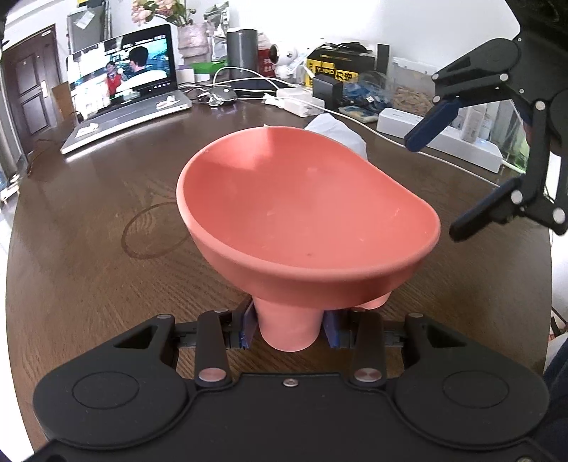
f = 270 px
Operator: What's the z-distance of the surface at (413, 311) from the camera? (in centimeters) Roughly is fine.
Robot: 16 cm
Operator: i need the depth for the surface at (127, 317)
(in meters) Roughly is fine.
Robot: 0.16 m
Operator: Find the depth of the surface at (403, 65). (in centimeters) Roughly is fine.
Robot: 39 cm
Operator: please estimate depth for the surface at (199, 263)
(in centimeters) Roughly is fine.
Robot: 19 cm
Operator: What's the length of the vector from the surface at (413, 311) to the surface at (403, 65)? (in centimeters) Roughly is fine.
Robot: 45 cm
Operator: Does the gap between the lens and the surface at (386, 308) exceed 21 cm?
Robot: Nope
